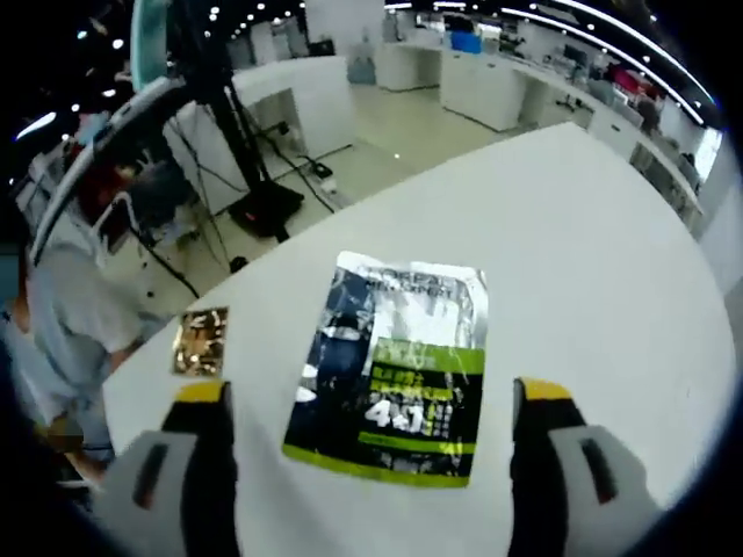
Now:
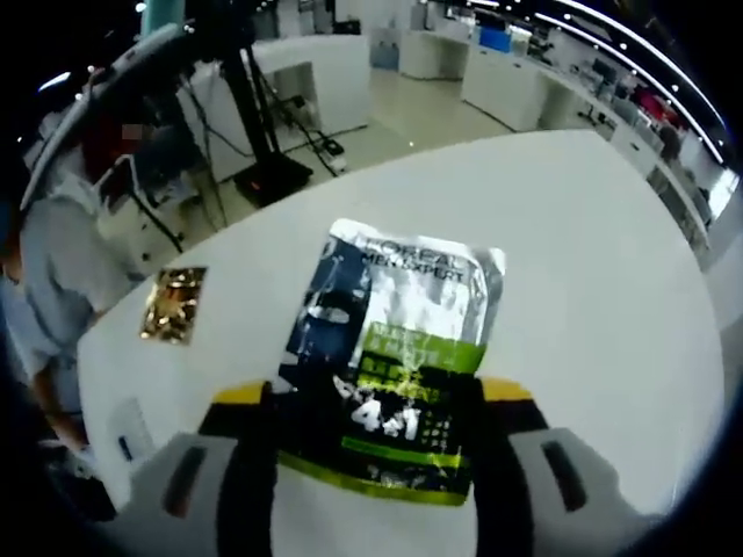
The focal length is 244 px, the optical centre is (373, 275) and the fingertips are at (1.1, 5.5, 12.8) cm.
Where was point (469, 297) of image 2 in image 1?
[459, 310]
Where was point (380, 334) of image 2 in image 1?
[385, 347]
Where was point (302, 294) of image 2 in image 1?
[317, 318]
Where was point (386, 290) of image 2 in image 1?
[387, 311]
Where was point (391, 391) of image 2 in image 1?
[398, 392]
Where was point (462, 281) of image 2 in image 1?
[451, 297]
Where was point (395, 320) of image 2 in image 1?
[397, 335]
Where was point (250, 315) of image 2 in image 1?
[273, 343]
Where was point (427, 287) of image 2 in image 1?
[422, 304]
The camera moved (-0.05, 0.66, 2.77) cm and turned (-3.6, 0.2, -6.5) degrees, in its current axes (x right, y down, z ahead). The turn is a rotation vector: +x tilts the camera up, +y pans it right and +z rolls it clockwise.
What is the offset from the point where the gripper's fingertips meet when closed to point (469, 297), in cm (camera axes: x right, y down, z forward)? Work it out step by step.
Match in image 1: (459, 310)
Lens distortion: too large to triangulate
Depth by eye ≈ 14.5 cm
Right of the camera ≈ 6.1 cm
Down from the camera ≈ 1.4 cm
From the fingertips = (right, down, depth) - fingertips = (6.1, 1.4, 14.5) - (1.1, 5.5, 12.8) = (5.0, -4.1, 1.7) cm
Would closing now pinch that exact spot? no
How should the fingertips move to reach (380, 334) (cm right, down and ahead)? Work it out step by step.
Match in image 1: (385, 347)
Lens distortion: small
With the camera's turn undone = (385, 347) rotated by (3.6, -0.2, 6.5) degrees = (377, 331)
Parallax in x = 377 - 380 = -3 px, too small to triangulate
Depth by eye ≈ 13.4 cm
Right of the camera = (x - centre x) * depth / focal length = (380 - 373) * 13.4 / 244 = 0.4 cm
Down from the camera = (y - centre y) * depth / focal length = (334 - 275) * 13.4 / 244 = 3.2 cm
From the fingertips = (right, down, depth) - fingertips = (0.4, 3.2, 13.4) - (1.1, 5.5, 12.8) = (-0.7, -2.3, 0.6) cm
Would closing now pinch that exact spot? no
